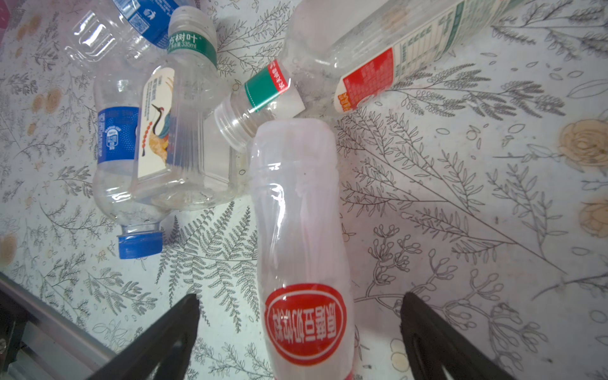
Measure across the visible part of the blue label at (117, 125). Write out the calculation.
Actual size ≈ 4.0 cm
Opposite edges: (117, 159), (118, 107)
Apparent size = sqrt((118 - 117)^2 + (159 - 107)^2) = 52 px
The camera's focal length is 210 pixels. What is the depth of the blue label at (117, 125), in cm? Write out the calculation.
Depth = focal length * actual size / apparent size = 210 * 4.0 / 52 = 16.2 cm
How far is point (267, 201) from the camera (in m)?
0.117
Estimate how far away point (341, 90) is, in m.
0.125
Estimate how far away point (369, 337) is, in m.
0.140
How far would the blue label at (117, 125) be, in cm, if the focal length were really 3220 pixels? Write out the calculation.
Depth = focal length * actual size / apparent size = 3220 * 4.0 / 52 = 247.7 cm
